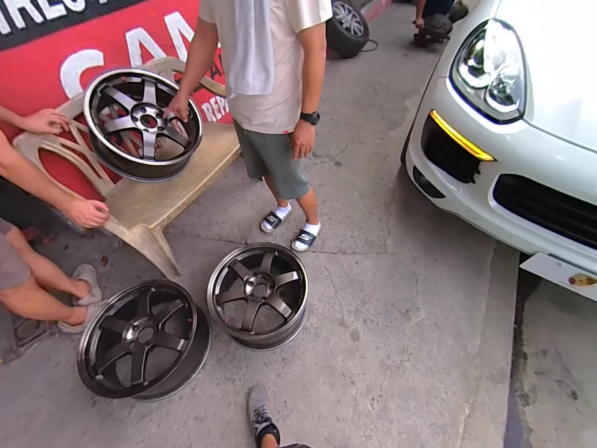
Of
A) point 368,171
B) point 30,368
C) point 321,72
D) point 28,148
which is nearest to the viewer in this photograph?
point 321,72

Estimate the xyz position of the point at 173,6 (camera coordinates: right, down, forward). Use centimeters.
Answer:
(-77.9, -135.6, 161.3)

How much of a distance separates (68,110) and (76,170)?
28.8 cm

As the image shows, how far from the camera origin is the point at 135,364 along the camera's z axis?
1086 mm

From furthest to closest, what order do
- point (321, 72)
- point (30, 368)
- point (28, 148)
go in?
point (30, 368) → point (28, 148) → point (321, 72)

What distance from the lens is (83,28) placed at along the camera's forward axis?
4.234ft

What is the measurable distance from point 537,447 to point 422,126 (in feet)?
5.139

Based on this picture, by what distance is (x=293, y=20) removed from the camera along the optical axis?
0.818 m

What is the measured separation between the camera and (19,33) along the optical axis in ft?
3.640

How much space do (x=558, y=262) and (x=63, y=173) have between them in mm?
2318

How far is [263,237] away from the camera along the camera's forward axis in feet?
5.743

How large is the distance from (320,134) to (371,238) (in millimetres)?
1128

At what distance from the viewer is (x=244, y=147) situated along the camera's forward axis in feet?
4.365

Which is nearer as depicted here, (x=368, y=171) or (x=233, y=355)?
(x=233, y=355)

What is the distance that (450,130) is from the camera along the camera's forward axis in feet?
4.040

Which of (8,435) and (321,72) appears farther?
(8,435)

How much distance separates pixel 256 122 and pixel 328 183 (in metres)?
1.045

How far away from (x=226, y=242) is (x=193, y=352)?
0.677 m

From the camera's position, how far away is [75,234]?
1.848m

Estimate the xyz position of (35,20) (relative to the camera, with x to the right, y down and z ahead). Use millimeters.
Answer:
(-1149, -887, 1128)

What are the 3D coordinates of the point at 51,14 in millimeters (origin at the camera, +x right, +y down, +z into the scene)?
(-1118, -948, 1169)

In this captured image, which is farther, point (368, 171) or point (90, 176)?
point (368, 171)

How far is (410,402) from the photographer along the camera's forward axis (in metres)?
1.186
